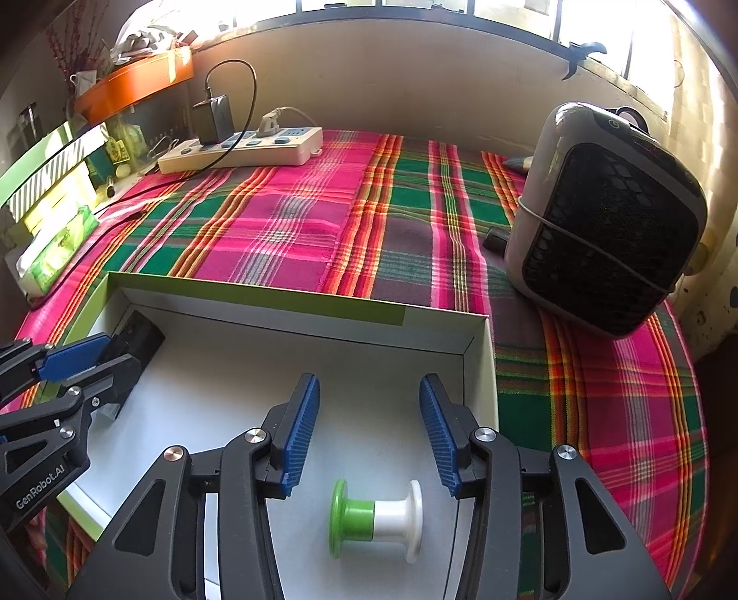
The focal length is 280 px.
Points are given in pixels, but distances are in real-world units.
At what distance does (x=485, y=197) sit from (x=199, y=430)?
30.0 cm

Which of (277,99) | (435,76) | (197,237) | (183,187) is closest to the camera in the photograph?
(197,237)

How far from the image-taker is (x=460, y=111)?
13.63 inches

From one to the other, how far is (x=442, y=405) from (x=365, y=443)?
0.145 feet

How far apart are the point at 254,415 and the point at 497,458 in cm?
10.7

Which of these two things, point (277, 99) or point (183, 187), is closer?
point (183, 187)

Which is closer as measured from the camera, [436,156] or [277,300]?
[277,300]

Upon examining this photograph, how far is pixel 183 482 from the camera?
53mm

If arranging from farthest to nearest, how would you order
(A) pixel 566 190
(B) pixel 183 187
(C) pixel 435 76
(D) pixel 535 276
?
(C) pixel 435 76 → (B) pixel 183 187 → (D) pixel 535 276 → (A) pixel 566 190

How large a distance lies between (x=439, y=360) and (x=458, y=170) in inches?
9.85

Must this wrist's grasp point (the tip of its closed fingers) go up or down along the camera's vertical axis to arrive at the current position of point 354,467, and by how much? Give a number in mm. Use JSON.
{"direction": "down", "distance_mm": 32}

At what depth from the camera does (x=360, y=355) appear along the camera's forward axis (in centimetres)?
14.3

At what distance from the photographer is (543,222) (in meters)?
0.124

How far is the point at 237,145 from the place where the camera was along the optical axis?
11.11 inches

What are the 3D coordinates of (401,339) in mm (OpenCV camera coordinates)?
(17, 14, 137)

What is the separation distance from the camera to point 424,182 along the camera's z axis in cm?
26.5

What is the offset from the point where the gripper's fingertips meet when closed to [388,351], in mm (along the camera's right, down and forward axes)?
(10, -15, 15)

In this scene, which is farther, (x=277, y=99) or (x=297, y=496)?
(x=277, y=99)

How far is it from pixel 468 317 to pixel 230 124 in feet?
1.304

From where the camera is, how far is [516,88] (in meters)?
0.284

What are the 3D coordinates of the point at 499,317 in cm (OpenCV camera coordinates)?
(8.1, 0.5, 16.2)

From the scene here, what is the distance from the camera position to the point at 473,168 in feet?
0.976

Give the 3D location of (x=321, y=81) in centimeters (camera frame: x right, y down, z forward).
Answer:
(-7.5, -37.8, 35.6)

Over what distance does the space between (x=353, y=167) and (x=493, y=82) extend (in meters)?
0.277

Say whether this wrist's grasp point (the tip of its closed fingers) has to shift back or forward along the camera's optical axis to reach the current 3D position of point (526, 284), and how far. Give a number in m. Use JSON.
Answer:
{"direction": "forward", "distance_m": 0.025}

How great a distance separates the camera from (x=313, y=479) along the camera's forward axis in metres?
0.106

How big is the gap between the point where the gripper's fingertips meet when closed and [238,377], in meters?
0.068
